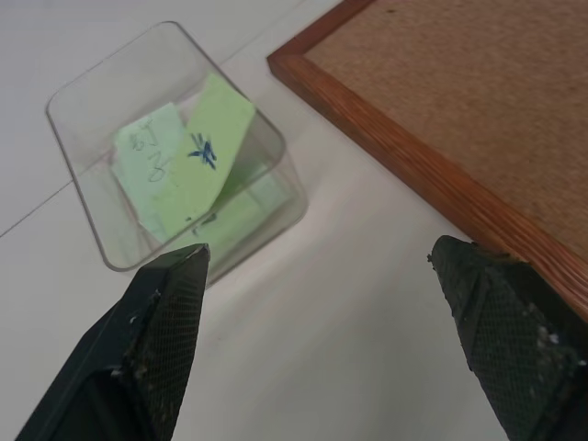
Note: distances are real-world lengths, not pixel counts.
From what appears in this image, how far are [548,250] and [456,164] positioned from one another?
5.7 centimetres

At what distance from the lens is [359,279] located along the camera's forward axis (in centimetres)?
18.2

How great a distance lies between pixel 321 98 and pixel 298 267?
0.347 ft

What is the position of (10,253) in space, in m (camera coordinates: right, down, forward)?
(-0.202, 0.020, 0.254)

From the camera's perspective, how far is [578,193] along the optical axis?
0.17 m

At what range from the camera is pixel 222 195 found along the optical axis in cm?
19.9

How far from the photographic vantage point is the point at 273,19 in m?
0.28

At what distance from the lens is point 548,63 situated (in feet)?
0.64

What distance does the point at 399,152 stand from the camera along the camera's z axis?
19.4cm

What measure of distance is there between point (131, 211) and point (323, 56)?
162 millimetres

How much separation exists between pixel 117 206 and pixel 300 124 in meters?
0.13

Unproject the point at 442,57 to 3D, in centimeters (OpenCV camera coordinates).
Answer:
(9.0, -10.2, 21.7)

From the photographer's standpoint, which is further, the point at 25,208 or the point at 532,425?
the point at 25,208

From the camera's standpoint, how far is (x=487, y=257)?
79mm

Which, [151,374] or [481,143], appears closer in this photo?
[151,374]

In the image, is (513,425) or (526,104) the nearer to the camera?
(513,425)

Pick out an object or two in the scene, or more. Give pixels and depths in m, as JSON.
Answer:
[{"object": "green note", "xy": [203, 152], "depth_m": 0.200}]

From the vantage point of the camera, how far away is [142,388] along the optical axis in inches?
2.39
